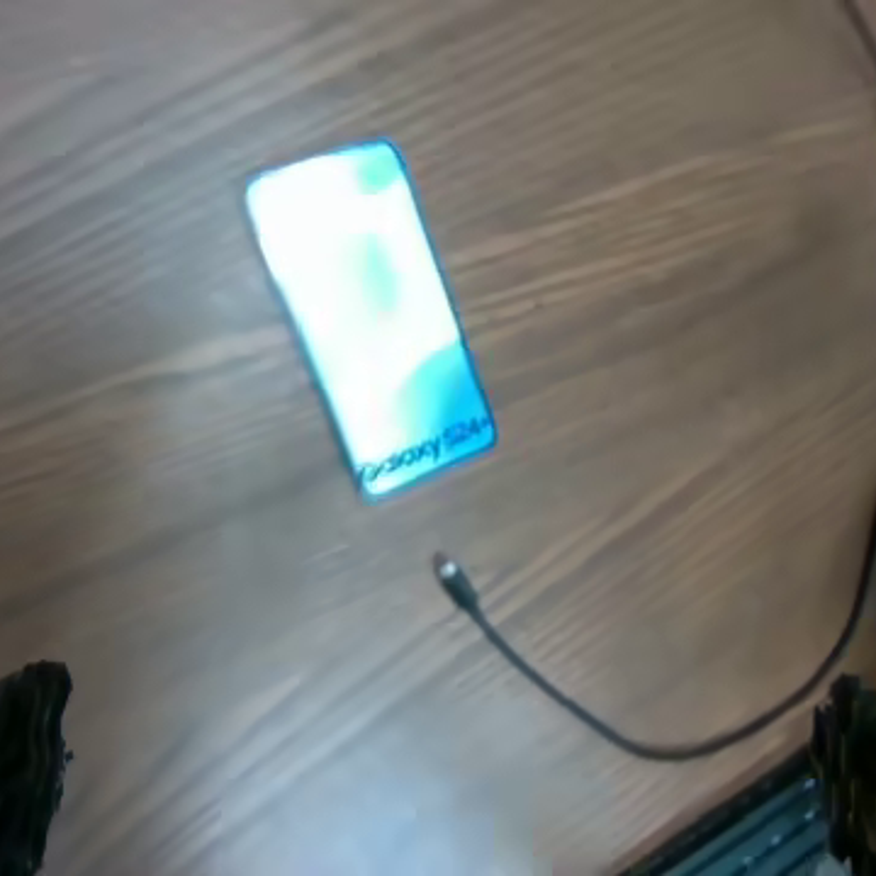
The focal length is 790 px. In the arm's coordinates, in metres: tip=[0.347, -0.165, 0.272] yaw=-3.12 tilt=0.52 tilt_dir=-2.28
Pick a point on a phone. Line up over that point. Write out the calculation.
Phone: at (334, 205)
Where the gripper would land: (229, 469)
Offset right in the picture ~ 0.046 m
Offset up in the picture ~ 0.119 m
Picture right, in the arm's axes = (cos(yaw), sin(yaw)) = (cos(-3.12), sin(-3.12)) = (-1.000, -0.022)
Picture up, in the arm's axes = (-sin(yaw), cos(yaw)) = (0.022, -1.000)
Move = offset right * picture right + offset up * picture up = 0.046 * (-1.000, -0.022) + 0.119 * (0.022, -1.000) = (-0.043, -0.120) m
New position = tip + move = (0.347, -0.165) + (-0.043, -0.120) = (0.304, -0.285) m
Distance to move = sqrt((-0.043)**2 + (-0.120)**2) = 0.127 m
Already lined up (within 0.02 m)? 0.127 >= 0.02, so no
